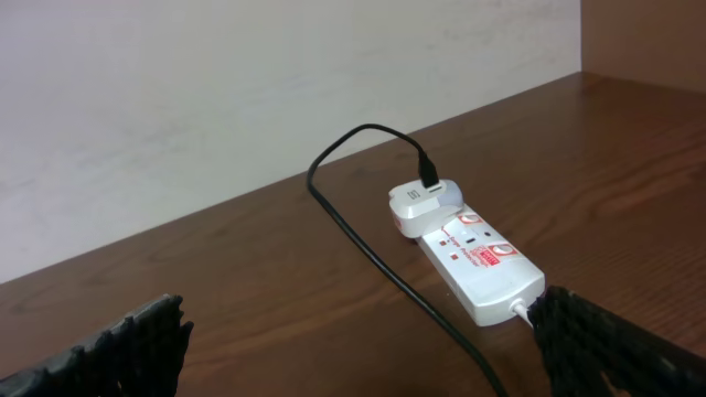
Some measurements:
Verify: TCP axis passes within 4.6 cm of the white adapter @ (418, 204). no
How much does the wrist need to advance for the fingertips to be even with the white adapter @ (418, 204)? Round it. Answer in a sentence. To be level with the white adapter @ (418, 204), the gripper must still advance 24 cm.
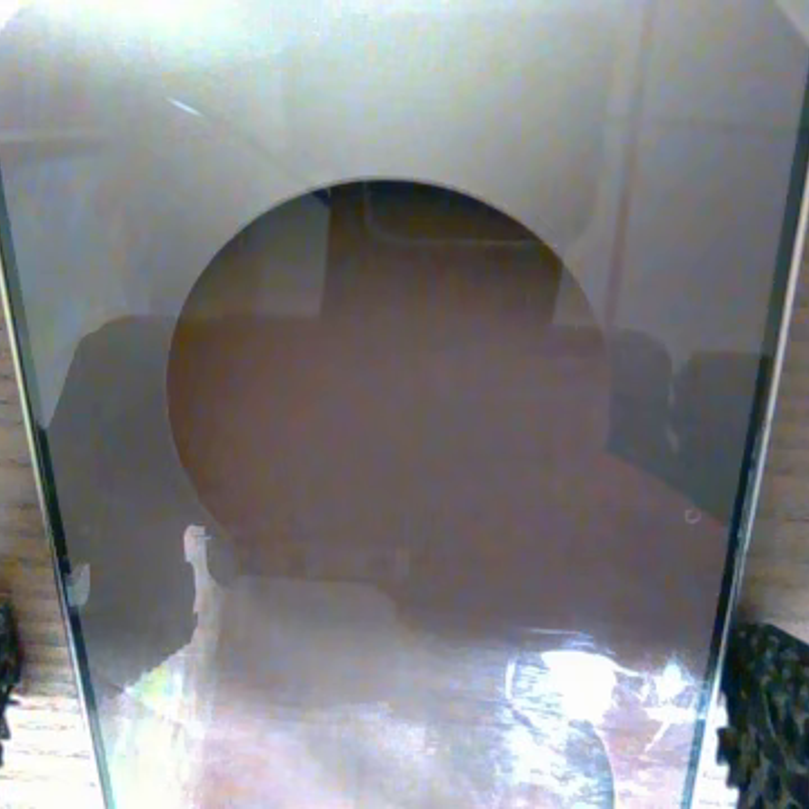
Verify: TCP axis passes within 1 cm of the phone @ (401, 405). no
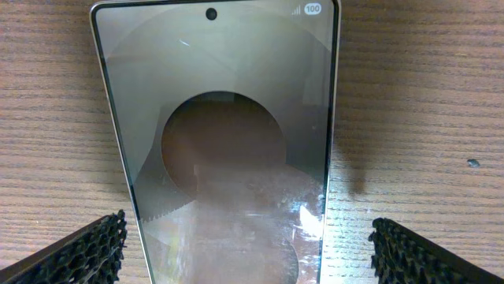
Verify: TCP axis passes within 5 cm of the phone @ (228, 142). yes
